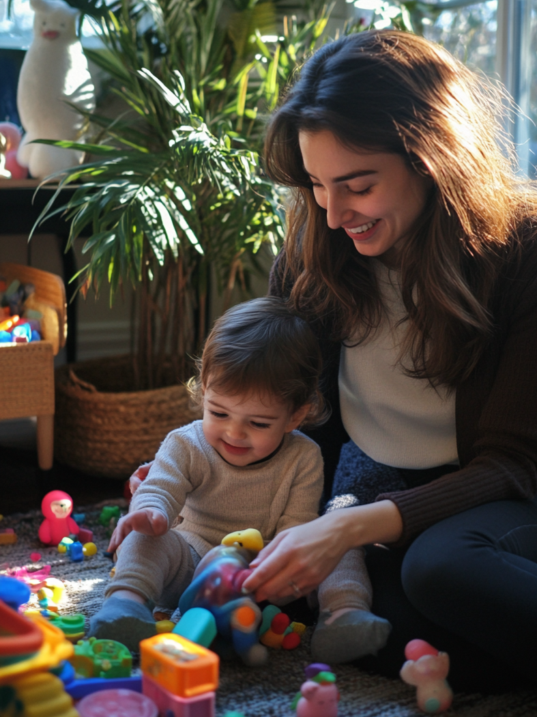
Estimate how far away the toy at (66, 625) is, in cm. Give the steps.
Edges: (47, 618), (85, 618)
Actual size ≈ 5.3 cm
Apparent size = 85 - 47 = 38 px
Focal length ≈ 880 px
Distance from the camera = focal length * actual size / apparent size = 880 * 5.3 / 38 = 122.7 cm
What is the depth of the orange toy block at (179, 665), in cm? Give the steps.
Edges: (139, 644), (218, 683)
Actual size ≈ 10.0 cm
Apparent size = sqrt((218 - 139)^2 + (683 - 644)^2) = 88 px
Distance from the camera = focal length * actual size / apparent size = 880 * 10.0 / 88 = 100.0 cm
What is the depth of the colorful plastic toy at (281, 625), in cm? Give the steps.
Edges: (259, 628), (305, 627)
Actual size ≈ 6.6 cm
Apparent size = sqrt((305 - 259)^2 + (628 - 627)^2) = 46 px
Distance from the camera = focal length * actual size / apparent size = 880 * 6.6 / 46 = 126.3 cm
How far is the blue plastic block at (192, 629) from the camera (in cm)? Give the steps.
Edges: (181, 617), (217, 633)
Actual size ≈ 5.0 cm
Apparent size = sqrt((217 - 181)^2 + (633 - 617)^2) = 39 px
Distance from the camera = focal length * actual size / apparent size = 880 * 5.0 / 39 = 112.8 cm
